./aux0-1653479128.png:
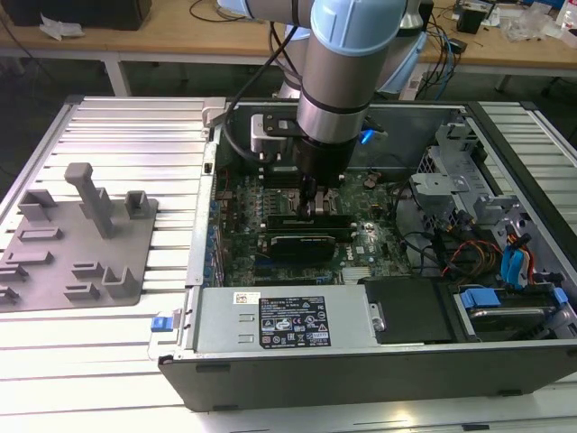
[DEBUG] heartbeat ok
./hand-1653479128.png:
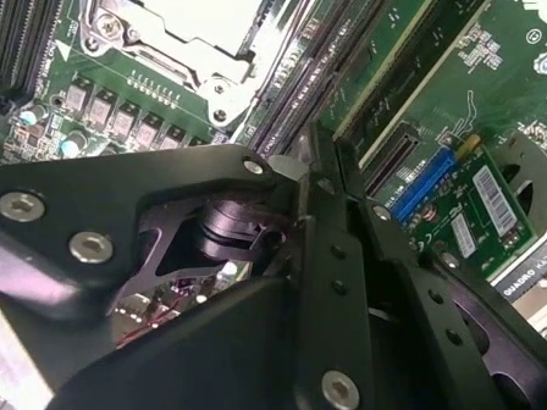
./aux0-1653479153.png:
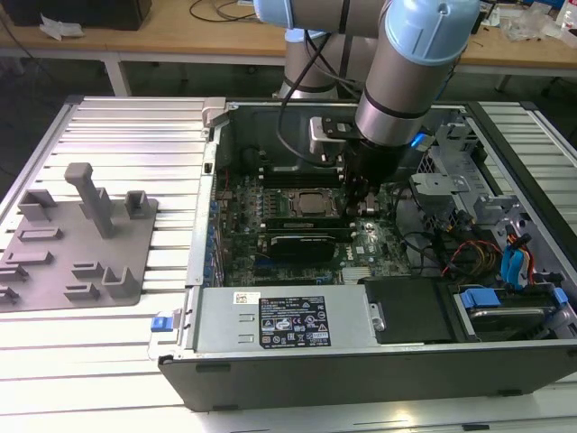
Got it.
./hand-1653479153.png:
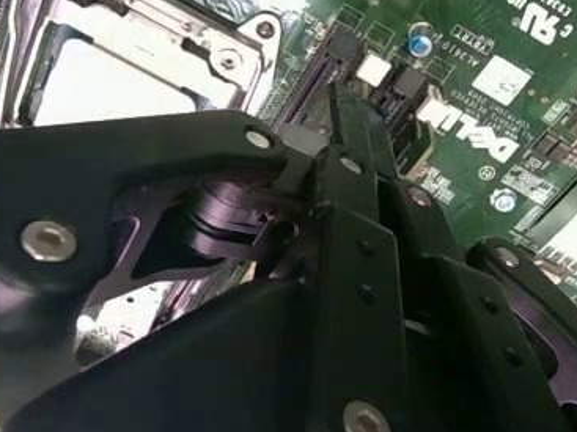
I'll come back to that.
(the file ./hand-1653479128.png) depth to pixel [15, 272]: 7 cm
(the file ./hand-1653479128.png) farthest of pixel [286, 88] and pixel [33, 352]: pixel [286, 88]
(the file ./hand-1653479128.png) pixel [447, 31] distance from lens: 15 cm
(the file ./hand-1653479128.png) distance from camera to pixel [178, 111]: 20 cm
